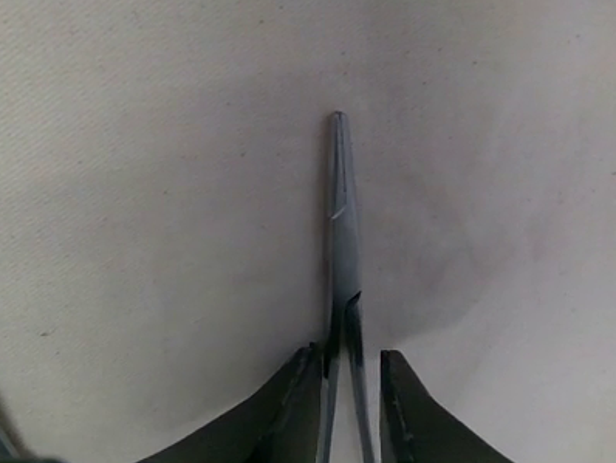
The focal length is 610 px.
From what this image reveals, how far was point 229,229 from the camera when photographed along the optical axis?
124mm

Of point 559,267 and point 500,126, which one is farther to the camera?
point 559,267

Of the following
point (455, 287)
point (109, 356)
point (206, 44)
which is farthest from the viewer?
point (455, 287)

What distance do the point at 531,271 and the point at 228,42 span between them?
96mm

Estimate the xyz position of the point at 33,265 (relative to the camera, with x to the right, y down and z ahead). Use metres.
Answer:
(-0.050, 0.007, 0.116)

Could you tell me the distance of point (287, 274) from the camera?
133 mm

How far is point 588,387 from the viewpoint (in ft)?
0.61

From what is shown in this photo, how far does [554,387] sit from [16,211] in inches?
6.13

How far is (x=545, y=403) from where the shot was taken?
18.4cm

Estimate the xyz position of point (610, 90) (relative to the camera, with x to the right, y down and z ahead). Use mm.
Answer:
(70, -33, 137)

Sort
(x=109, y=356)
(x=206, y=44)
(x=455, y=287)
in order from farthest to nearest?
(x=455, y=287), (x=109, y=356), (x=206, y=44)

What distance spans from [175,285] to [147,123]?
3.4cm

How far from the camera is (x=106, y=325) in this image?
125mm

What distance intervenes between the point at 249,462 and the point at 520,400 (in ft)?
0.41

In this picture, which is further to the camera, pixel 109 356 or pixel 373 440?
pixel 373 440

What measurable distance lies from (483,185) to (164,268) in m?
0.07

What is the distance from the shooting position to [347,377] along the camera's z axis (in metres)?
0.15

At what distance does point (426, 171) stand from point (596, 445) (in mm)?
141

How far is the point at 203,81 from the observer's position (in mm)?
110

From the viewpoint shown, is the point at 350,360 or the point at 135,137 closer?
the point at 135,137

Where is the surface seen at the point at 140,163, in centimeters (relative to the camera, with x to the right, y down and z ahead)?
(-3.0, -1.2, 11.3)

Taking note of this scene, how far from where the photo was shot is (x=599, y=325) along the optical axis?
0.573ft

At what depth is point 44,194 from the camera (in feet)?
0.36
